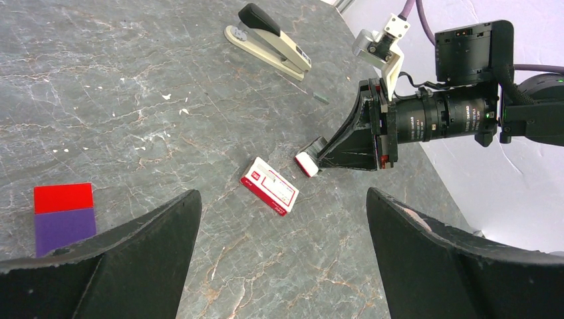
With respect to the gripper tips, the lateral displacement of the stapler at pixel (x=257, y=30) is 0.039 meters left.
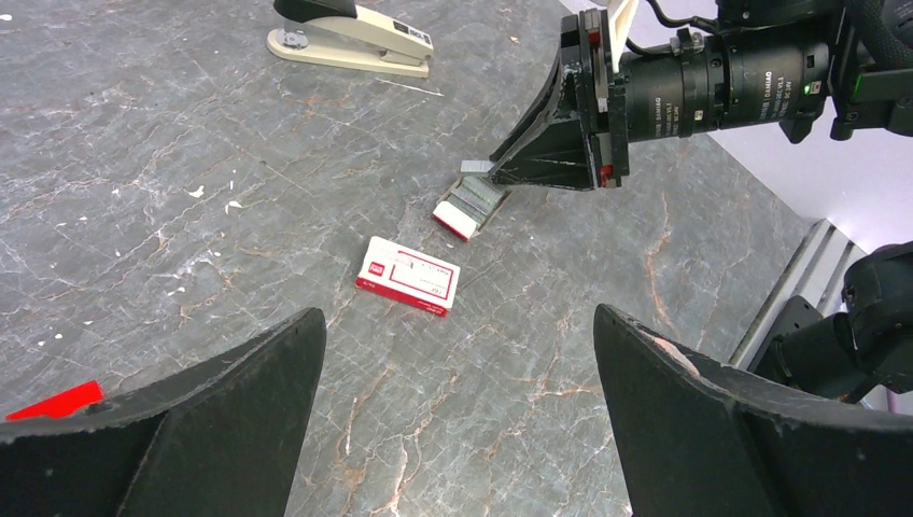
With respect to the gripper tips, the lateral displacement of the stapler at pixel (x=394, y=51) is 0.063 meters left.
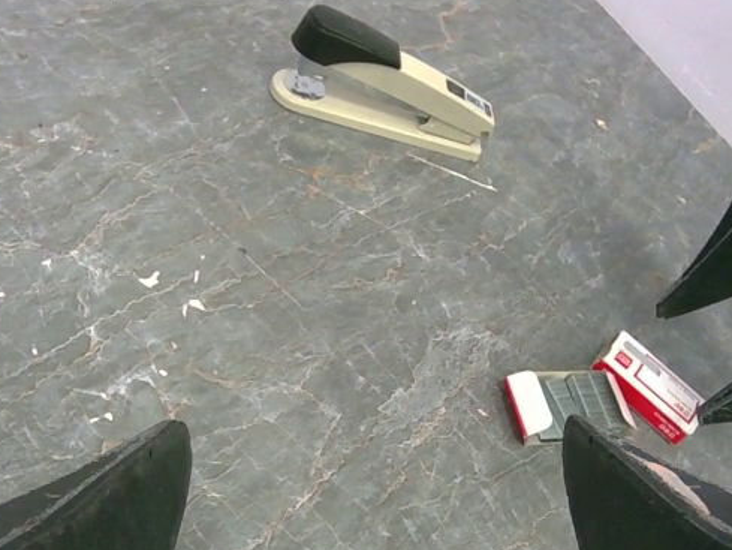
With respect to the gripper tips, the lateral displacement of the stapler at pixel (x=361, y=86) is 0.011 meters left.
